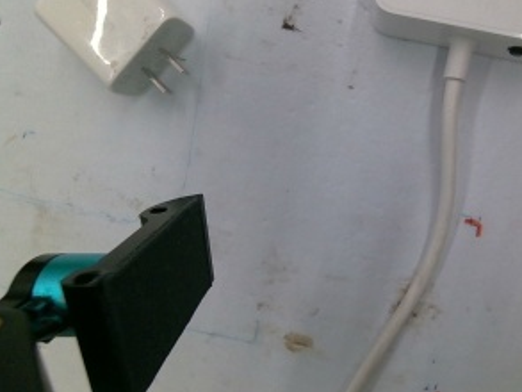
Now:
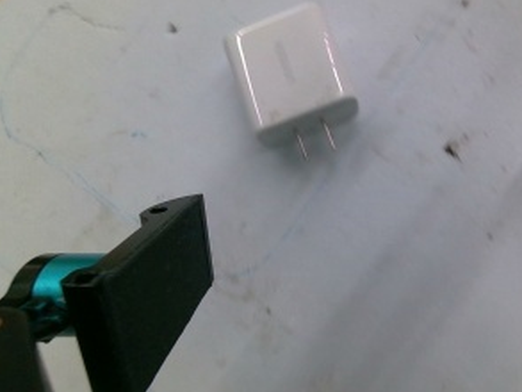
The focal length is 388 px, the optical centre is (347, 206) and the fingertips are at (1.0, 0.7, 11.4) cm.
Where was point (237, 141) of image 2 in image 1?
[110, 102]
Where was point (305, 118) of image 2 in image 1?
[143, 56]
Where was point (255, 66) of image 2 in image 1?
[73, 26]
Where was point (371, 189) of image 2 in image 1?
[238, 92]
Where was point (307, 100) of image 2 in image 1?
[134, 39]
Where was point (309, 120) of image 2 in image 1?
[149, 56]
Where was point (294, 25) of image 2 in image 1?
out of view
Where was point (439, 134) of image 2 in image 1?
[272, 15]
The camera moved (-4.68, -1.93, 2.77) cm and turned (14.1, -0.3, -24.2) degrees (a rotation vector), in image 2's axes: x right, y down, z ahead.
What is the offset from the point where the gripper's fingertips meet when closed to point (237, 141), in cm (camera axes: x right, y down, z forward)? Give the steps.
Same point in image 1: (110, 102)
Lens distortion: small
Corrected for the turn = (110, 102) rotated by (-14.1, 0.3, 24.2) degrees = (167, 116)
Parallax in x = 167 − 237 = -70 px
Pixels from centre = 167 − 347 = -180 px
Depth = (focal length × move right − pixels from centre × move ahead) / parallax = (388 × (-4.68) − (-180) × 2.77) / (-70) = (-1815.84 − (-498.6)) / (-70) = -1317.24 / (-70) = 18.8 cm
Right of the camera = (x − centre x) × depth / focal length = (237 − 347) × 18.8 / 388 = -5.3 cm
Down from the camera = (y − centre y) × depth / focal length = (141 − 206) × 18.8 / 388 = -3.1 cm
Offset = (right, down, depth) − fingertips = (-5.3, -3.1, 18.8) − (1.0, 0.7, 11.4) = (-6.3, -3.8, 7.4) cm
Would closing now pinch that exact spot? no
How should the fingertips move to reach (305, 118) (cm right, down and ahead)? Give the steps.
Same point in image 1: (143, 56)
Lens distortion: small
Corrected for the turn = (143, 56) rotated by (-14.1, 0.3, 24.2) degrees = (216, 93)
Parallax in x = 216 − 305 = -89 px
Pixels from centre = 216 − 347 = -131 px
Depth = (focal length × move right − pixels from centre × move ahead) / parallax = (388 × (-4.68) − (-131) × 2.77) / (-89) = (-1815.84 − (-362.87)) / (-89) = -1452.97 / (-89) = 16.3 cm
Right of the camera = (x − centre x) × depth / focal length = (305 − 347) × 16.3 / 388 = -1.8 cm
Down from the camera = (y − centre y) × depth / focal length = (118 − 206) × 16.3 / 388 = -3.7 cm
Offset = (right, down, depth) − fingertips = (-1.8, -3.7, 16.3) − (1.0, 0.7, 11.4) = (-2.8, -4.4, 4.9) cm
Would closing now pinch that exact spot? no
